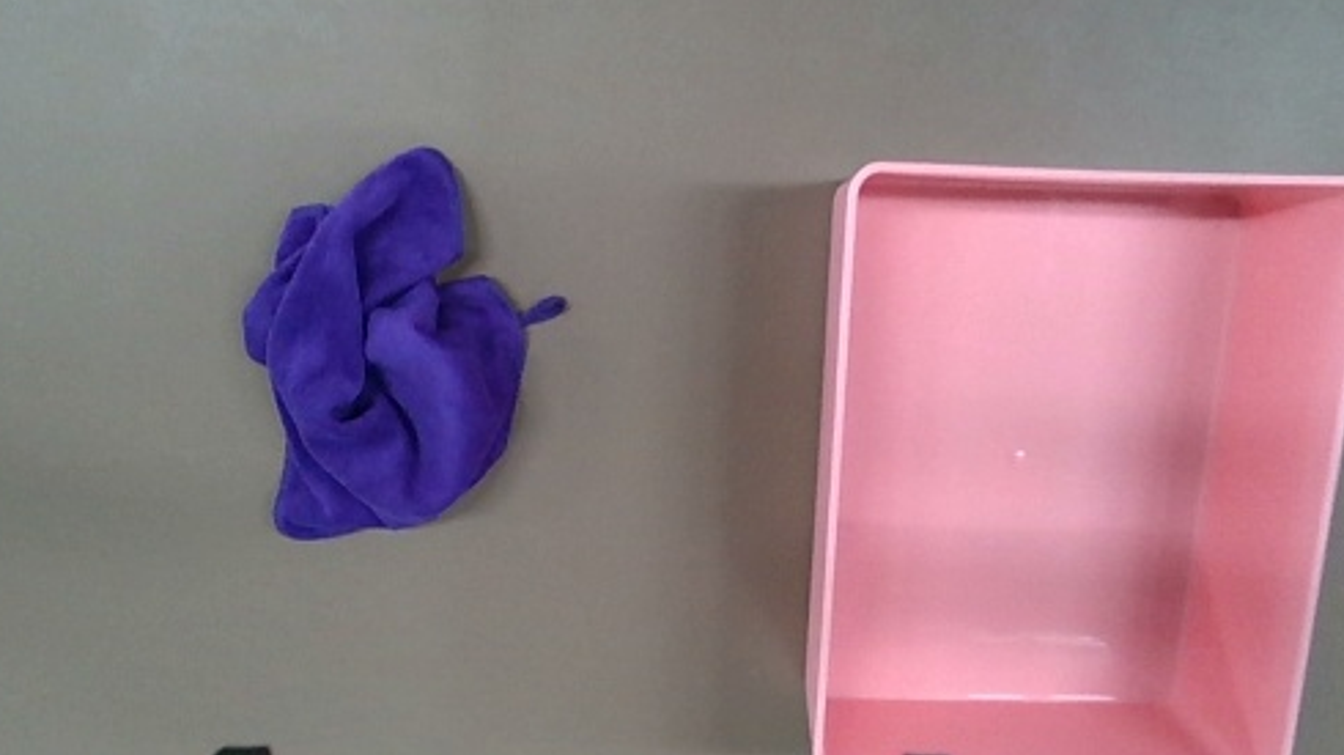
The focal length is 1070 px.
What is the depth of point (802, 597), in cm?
61.5
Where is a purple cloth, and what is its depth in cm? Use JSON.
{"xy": [396, 363], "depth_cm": 54.7}
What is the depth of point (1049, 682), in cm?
62.5
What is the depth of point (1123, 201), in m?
0.567
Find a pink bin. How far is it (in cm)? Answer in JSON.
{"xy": [1090, 372], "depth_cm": 58.6}
